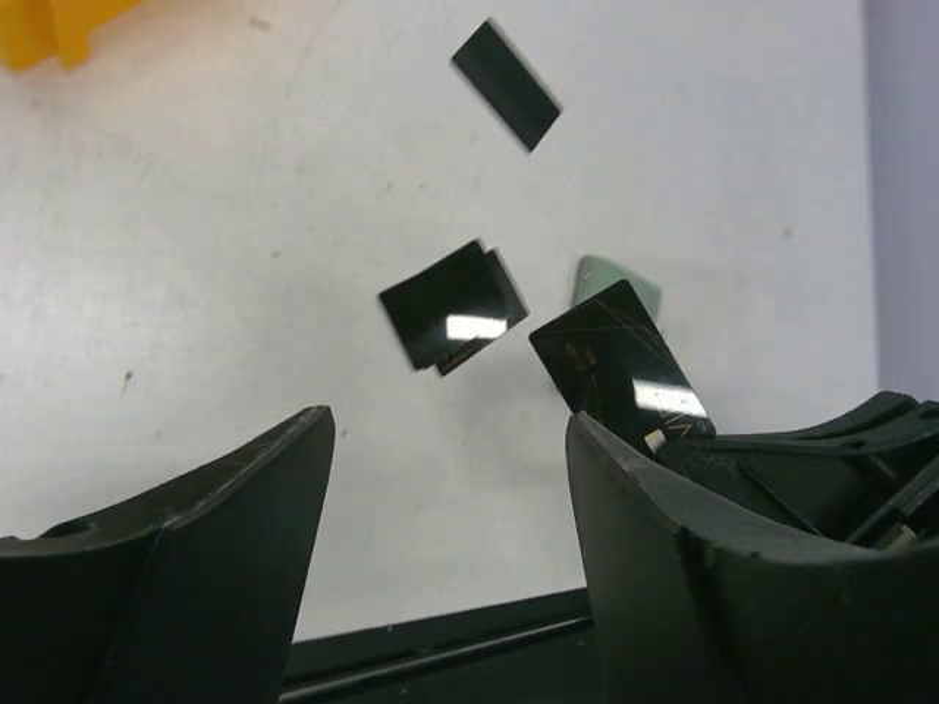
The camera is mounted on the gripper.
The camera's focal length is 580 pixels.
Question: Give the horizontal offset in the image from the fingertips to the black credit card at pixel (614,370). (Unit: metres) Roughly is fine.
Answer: right by 0.07m

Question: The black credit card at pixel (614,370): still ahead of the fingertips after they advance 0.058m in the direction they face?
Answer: yes

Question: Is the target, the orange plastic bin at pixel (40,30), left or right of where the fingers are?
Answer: left

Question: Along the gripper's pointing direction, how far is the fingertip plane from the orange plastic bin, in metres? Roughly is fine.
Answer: 0.18m

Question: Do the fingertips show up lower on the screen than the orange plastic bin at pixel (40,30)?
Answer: yes

